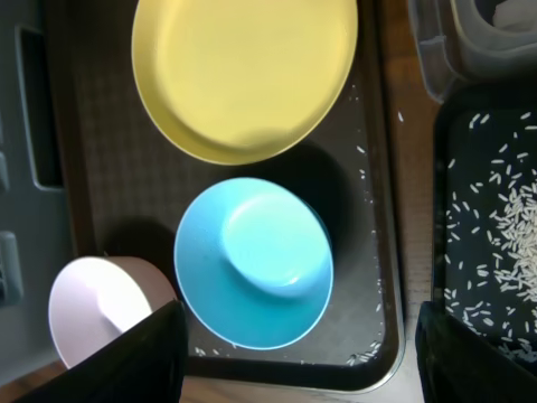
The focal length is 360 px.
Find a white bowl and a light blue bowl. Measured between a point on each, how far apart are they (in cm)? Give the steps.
White bowl: pixel (111, 290), depth ≈ 34.2 cm
Light blue bowl: pixel (252, 246), depth ≈ 29.4 cm
Difference across the image ≈ 14.8 cm
Depth difference = 34.2 - 29.4 = 4.8 cm
Straight-line distance = sqrt(difference across the image^2 + depth difference^2) = sqrt(14.8^2 + 4.8^2) = 15.6 cm
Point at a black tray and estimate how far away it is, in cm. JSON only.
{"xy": [135, 180], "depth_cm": 32.9}
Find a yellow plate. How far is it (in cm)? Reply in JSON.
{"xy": [242, 62], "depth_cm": 28.1}
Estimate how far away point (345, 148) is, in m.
0.27
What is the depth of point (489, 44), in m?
0.22
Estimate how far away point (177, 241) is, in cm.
27.2
